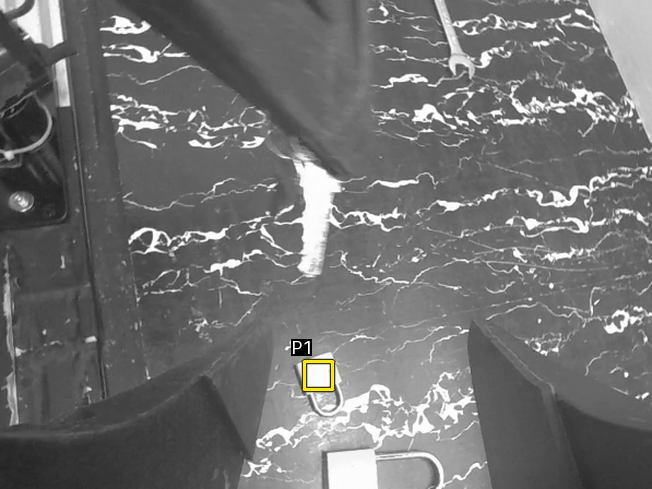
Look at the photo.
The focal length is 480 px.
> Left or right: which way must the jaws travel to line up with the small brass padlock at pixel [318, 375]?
left
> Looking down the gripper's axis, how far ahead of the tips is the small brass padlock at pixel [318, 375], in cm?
13.0 cm
